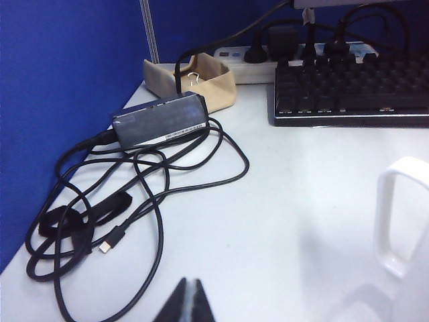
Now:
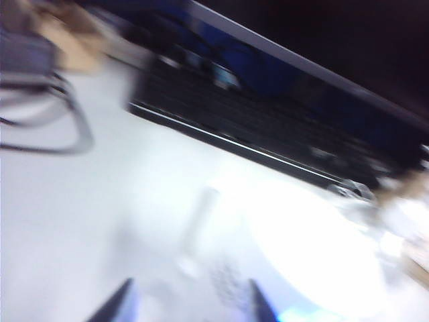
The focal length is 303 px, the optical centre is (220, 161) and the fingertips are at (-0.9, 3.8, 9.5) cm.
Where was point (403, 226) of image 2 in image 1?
out of view
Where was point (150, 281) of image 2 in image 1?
[359, 288]
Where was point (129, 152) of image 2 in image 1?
[287, 163]
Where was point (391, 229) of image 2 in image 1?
out of view
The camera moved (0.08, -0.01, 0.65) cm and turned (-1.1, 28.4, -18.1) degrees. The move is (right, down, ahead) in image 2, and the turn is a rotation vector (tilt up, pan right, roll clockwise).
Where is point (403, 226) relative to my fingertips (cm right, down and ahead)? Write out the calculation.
In image 1: out of view, so can't triangulate
Estimated depth ≈ 28.2 cm
Right of the camera = (x − centre x) × depth ÷ focal length = (403 − 220) × 28.2 ÷ 303 = 17.0 cm
Down from the camera = (y − centre y) × depth ÷ focal length = (226 − 161) × 28.2 ÷ 303 = 6.0 cm
Offset = (right, down, depth) − fingertips = (17.0, 6.0, 28.2) − (-0.9, 3.8, 9.5) = (17.9, 2.2, 18.7) cm
Between the fingers? no
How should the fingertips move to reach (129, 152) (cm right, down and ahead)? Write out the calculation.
In image 1: (287, 163)
Lens distortion: small
Corrected for the turn = (287, 163) rotated by (1.1, -28.4, 18.1) degrees = (133, 154)
Parallax in x = 133 − 129 = 4 px, too small to triangulate
Estimated depth ≈ 33.6 cm
Right of the camera = (x − centre x) × depth ÷ focal length = (129 − 220) × 33.6 ÷ 303 = -10.1 cm
Down from the camera = (y − centre y) × depth ÷ focal length = (152 − 161) × 33.6 ÷ 303 = -1.0 cm
Offset = (right, down, depth) − fingertips = (-10.1, -1.0, 33.6) − (-0.9, 3.8, 9.5) = (-9.2, -4.8, 24.1) cm
Between the fingers? no
